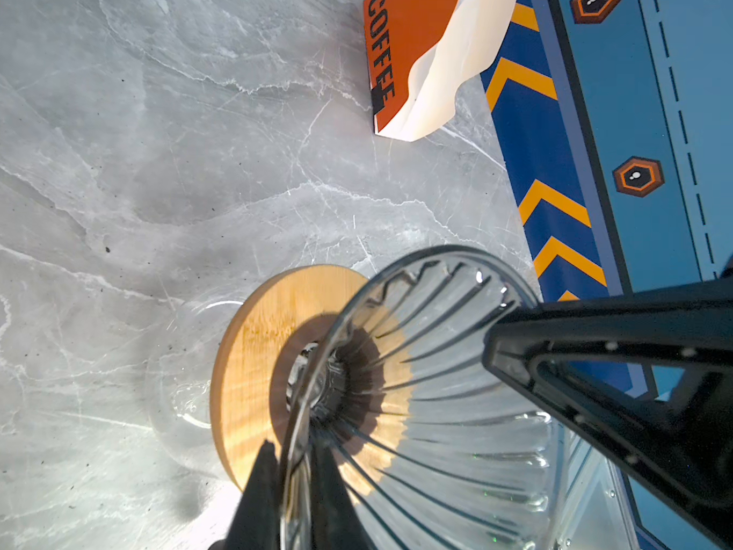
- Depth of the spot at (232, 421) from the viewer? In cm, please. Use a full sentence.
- The distance between the lens and the spot at (232, 421) is 13cm.
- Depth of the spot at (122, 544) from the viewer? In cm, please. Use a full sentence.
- The distance between the lens and the spot at (122, 544) is 20cm.
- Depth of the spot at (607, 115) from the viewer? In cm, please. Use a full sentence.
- The distance between the lens and the spot at (607, 115) is 49cm.
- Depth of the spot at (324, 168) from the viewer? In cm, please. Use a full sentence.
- The distance between the lens and the spot at (324, 168) is 31cm.
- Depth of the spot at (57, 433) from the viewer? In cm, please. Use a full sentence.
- The distance between the lens and the spot at (57, 433) is 18cm.
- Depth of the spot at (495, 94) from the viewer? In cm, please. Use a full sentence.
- The distance between the lens and the spot at (495, 94) is 55cm.
